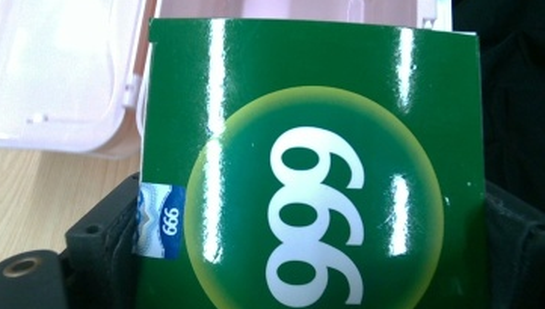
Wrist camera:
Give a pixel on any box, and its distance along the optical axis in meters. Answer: (x=307, y=187), 0.072 m
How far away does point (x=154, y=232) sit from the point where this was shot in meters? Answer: 0.071
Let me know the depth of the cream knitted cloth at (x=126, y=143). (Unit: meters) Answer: No cream knitted cloth in this image.
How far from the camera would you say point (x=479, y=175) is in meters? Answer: 0.075
